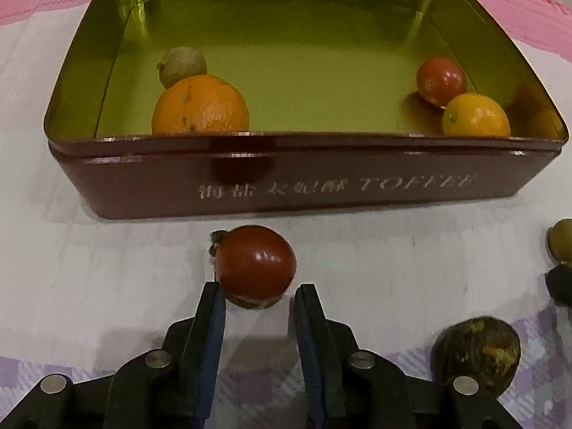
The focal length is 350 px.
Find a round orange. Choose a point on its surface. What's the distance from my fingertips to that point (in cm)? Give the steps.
Where the fingertips would meet: pixel (256, 292), depth ~ 13.1 cm
Round orange: pixel (194, 104), depth ~ 12.7 cm
Forward = object depth - fingertip depth = 12.7 - 13.1 = -0.4 cm
Right of the fingertips ~ -2.4 cm
Down from the fingertips ~ -7.2 cm
Total distance = sqrt(forward**2 + right**2 + down**2) = sqrt((-0.4)**2 + (-2.4)**2 + (-7.2)**2) = 7.6 cm
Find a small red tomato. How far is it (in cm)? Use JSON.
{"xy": [439, 78], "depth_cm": 16.5}
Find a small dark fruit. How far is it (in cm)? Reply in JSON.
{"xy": [482, 349], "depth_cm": 10.1}
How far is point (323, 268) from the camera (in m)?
0.137
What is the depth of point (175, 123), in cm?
12.7
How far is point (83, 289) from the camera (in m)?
0.125
